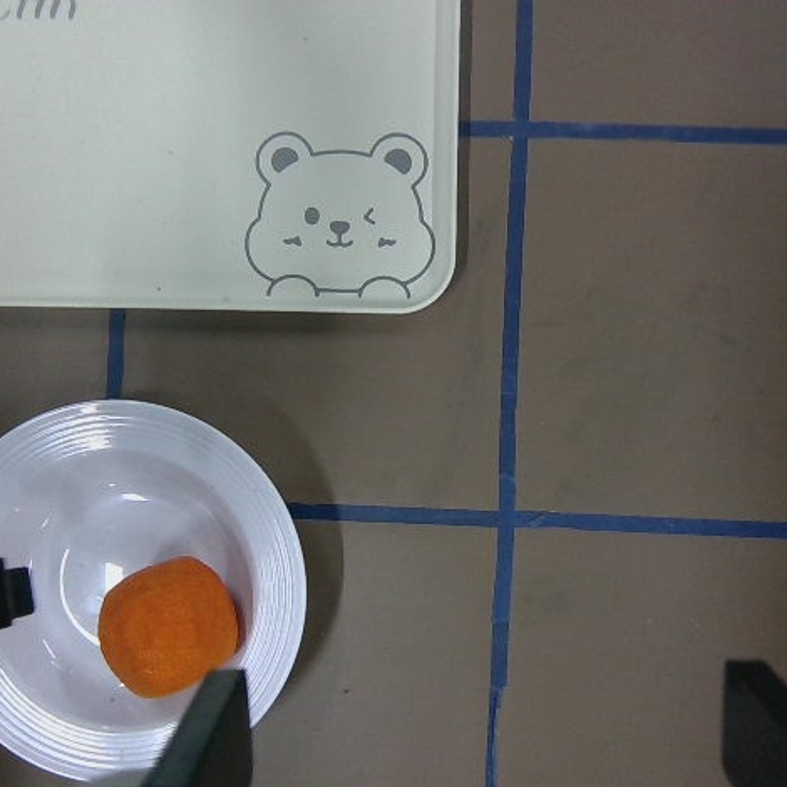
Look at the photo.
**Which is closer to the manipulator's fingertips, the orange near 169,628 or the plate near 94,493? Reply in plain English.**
The jaws are nearer to one of the orange near 169,628 and the plate near 94,493, namely the orange.

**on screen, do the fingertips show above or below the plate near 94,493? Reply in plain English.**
The fingertips appear below the plate near 94,493 in the picture.

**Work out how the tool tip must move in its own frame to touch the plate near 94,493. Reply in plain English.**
In the end effector's own frame, reaching the plate near 94,493 takes a move of 8.3 inches to the left, 1.2 inches down and 12.1 inches forward.

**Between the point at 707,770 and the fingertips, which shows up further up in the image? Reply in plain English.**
The fingertips are further up in the image.

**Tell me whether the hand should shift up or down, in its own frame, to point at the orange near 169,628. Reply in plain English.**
To aim directly at the orange near 169,628, the end effector must shift, in its own frame, down.

